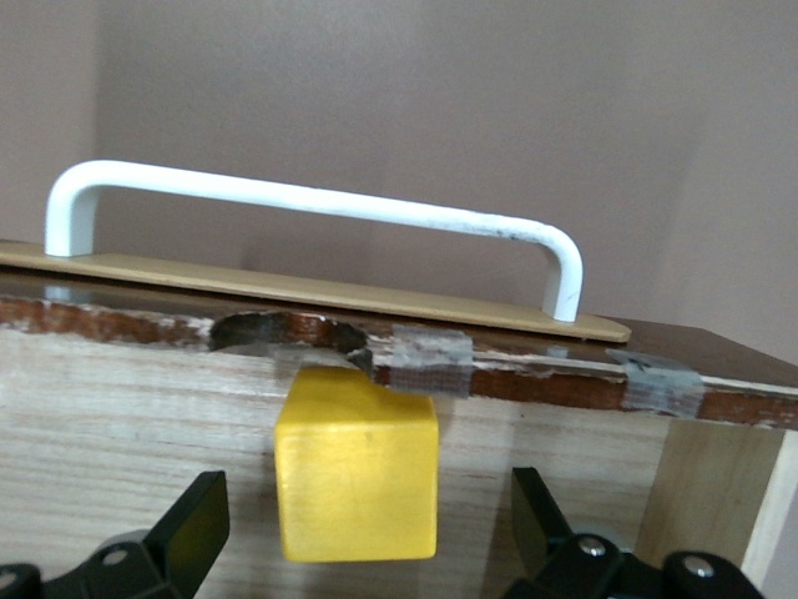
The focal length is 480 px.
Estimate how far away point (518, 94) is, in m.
0.28
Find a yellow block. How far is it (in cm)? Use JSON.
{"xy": [355, 442], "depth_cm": 13.6}
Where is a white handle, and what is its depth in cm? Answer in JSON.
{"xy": [76, 190], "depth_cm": 13.7}
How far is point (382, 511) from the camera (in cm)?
14.2
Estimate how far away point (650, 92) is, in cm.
27.9
